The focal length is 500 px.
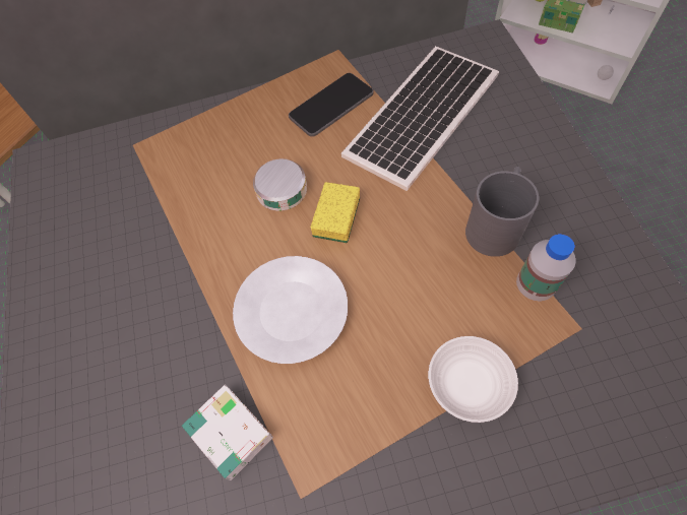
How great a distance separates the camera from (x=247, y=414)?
0.632 meters

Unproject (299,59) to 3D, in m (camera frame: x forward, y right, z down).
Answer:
(1.130, -0.100, -0.444)

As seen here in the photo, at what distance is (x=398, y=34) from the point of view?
1.152 meters

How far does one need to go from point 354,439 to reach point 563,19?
185.1 cm

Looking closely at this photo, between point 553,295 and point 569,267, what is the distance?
0.079 metres

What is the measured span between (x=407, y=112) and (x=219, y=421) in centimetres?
58.8

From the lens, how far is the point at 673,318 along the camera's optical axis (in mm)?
693

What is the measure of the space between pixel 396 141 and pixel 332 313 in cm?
32.1

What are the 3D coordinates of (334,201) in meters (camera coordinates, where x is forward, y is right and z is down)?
(0.780, -0.014, -0.086)

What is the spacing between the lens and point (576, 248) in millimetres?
752

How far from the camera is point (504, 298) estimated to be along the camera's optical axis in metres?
0.719

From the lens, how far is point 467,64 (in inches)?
36.17

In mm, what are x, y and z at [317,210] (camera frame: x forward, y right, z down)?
(774, -41, -72)

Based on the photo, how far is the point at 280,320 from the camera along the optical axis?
0.719 m

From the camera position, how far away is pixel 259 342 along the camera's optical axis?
695 millimetres

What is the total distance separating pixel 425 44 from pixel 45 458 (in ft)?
3.075

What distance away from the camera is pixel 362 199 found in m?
0.815

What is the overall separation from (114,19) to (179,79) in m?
0.178
